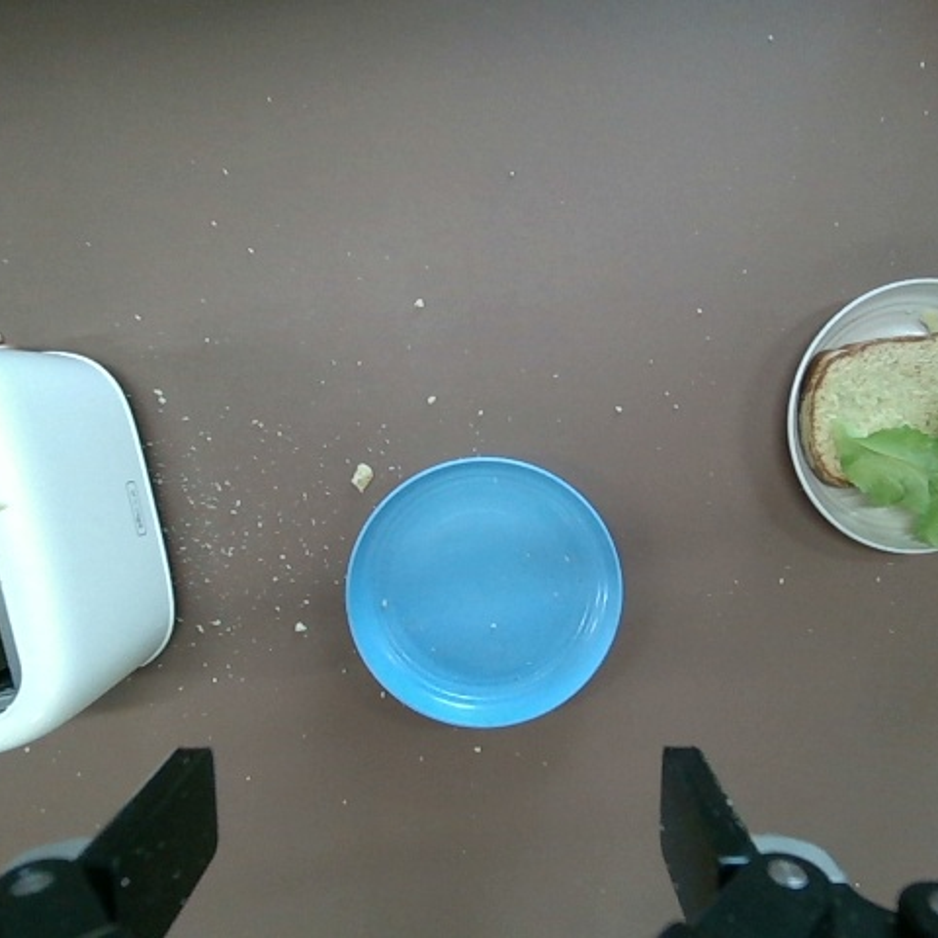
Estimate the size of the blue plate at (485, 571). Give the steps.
True size ≈ 19.6 cm
Edges: (387, 688), (579, 496)
Apparent size = √((579 - 387)² + (688 - 496)²) = 272 px
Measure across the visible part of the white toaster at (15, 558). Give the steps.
True size ≈ 21.6 cm
Edges: (8, 348), (22, 742)
Apparent size = √((22 - 8)² + (742 - 348)²) = 394 px
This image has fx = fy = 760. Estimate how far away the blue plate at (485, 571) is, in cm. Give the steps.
Depth = focal length · true size / apparent size = 760 · 19.6 / 272 = 54.8 cm
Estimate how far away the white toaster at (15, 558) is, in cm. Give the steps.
Depth = focal length · true size / apparent size = 760 · 21.6 / 394 = 41.7 cm
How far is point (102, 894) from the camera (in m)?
0.109
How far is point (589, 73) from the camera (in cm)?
53.2
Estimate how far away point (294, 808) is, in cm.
57.6
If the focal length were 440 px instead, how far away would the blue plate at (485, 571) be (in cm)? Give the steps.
Depth = focal length · true size / apparent size = 440 · 19.6 / 272 = 31.7 cm
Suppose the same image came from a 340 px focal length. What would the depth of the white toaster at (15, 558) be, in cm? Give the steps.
Depth = focal length · true size / apparent size = 340 · 21.6 / 394 = 18.6 cm
